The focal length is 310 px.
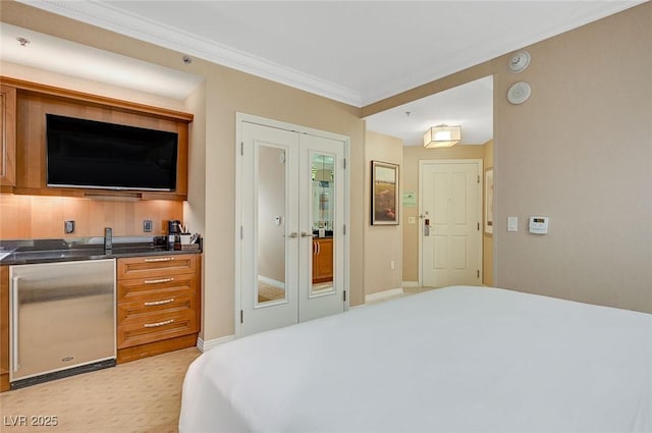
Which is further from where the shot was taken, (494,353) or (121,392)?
(121,392)

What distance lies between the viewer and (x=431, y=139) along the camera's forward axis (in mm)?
4367

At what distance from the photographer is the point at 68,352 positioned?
7.51 ft

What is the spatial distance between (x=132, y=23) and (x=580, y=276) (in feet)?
12.5

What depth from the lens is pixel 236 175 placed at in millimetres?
2988

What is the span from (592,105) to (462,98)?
1.31 m

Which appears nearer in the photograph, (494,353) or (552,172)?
(494,353)

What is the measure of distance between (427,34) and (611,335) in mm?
2429

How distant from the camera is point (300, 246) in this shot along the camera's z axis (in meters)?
3.46

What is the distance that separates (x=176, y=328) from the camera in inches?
109

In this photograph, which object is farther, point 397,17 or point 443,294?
point 397,17

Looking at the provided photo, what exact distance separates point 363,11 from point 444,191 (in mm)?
3731

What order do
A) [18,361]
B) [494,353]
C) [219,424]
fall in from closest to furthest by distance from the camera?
[219,424] < [494,353] < [18,361]

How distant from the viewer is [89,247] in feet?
9.35

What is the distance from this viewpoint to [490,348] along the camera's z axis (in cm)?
101

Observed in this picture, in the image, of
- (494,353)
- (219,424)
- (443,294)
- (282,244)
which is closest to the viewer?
(219,424)

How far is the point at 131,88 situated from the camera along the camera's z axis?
304 cm

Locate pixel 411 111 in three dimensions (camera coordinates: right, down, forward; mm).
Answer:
(1024, -1263, 3744)

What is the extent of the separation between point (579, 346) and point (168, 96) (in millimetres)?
3742

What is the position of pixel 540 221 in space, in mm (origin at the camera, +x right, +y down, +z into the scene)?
(1648, 39, 2391)

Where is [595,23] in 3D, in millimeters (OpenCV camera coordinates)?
(1868, -1335, 2156)

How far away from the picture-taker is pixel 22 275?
2131mm

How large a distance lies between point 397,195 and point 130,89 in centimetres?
377
